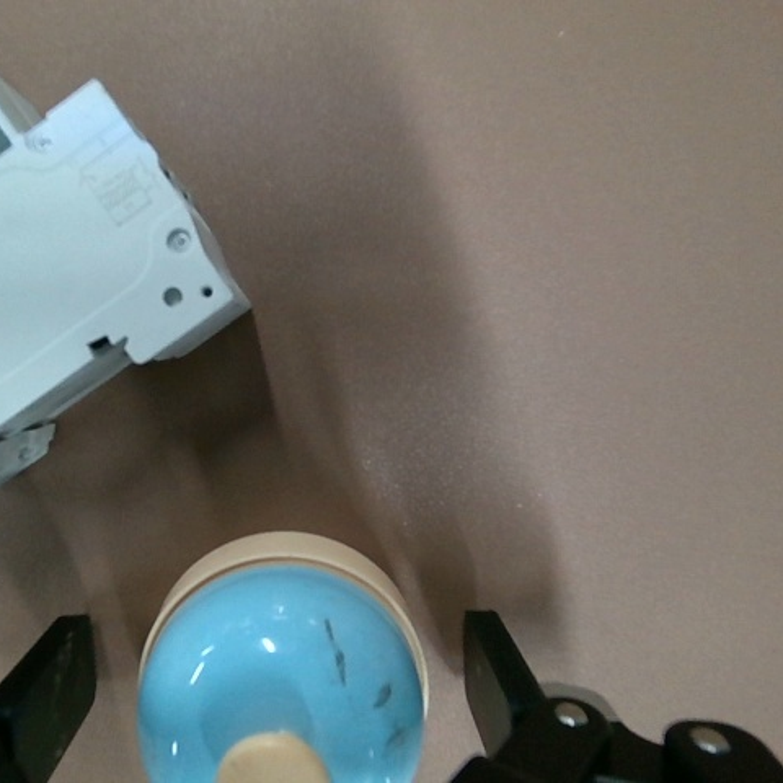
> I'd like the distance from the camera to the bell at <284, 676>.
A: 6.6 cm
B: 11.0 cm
B: 11.0 cm
